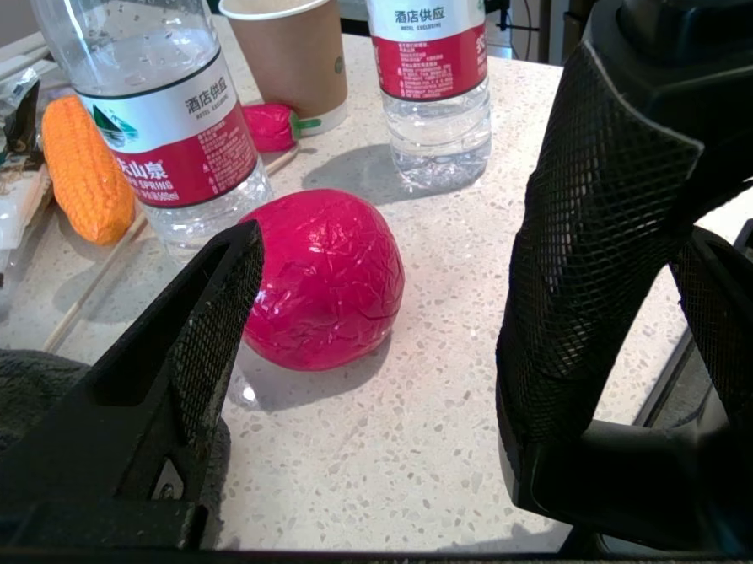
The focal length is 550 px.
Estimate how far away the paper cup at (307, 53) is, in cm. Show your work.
True size ≈ 6.5 cm
Edges: (246, 59), (342, 50)
Apparent size = √((342 − 246)² + (59 − 50)²) = 96 px
Distance from the camera = focal length × true size ÷ apparent size = 550 × 6.5 ÷ 96 = 37.2 cm
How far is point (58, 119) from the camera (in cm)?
35.9
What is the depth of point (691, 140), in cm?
6.4
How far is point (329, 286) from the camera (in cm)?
21.3
